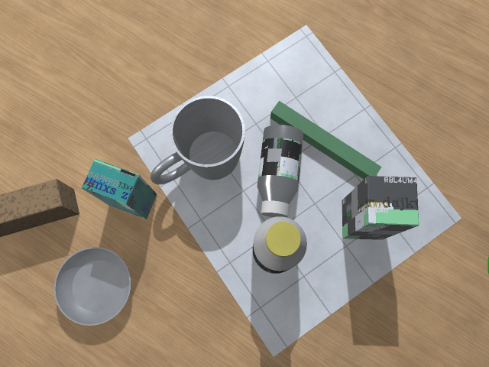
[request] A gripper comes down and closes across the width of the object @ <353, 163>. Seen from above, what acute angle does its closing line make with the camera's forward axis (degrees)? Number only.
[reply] 35
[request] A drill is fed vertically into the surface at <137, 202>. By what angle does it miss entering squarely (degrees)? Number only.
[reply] 90
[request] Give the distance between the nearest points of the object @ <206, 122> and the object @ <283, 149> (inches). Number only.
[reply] 1
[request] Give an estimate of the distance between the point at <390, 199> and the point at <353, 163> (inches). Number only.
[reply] 5
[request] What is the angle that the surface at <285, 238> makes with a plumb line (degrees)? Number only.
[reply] 90
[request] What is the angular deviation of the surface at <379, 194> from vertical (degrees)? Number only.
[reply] 90
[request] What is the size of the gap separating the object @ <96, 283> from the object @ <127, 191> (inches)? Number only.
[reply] 2
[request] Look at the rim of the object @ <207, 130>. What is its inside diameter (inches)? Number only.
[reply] 3
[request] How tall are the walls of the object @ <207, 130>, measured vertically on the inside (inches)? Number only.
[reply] 3
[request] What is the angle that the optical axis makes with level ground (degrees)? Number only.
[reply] 77
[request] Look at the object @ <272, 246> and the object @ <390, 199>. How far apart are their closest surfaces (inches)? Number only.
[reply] 2
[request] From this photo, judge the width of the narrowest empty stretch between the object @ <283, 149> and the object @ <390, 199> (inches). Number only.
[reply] 2
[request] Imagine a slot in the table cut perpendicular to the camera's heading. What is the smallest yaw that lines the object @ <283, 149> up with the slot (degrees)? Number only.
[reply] 83
